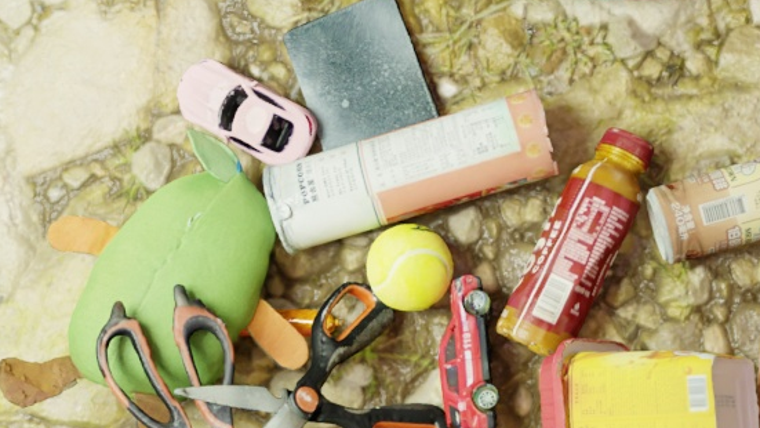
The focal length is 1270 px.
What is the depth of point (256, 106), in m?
0.976
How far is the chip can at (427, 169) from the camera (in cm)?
95.6
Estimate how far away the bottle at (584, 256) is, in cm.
93.9
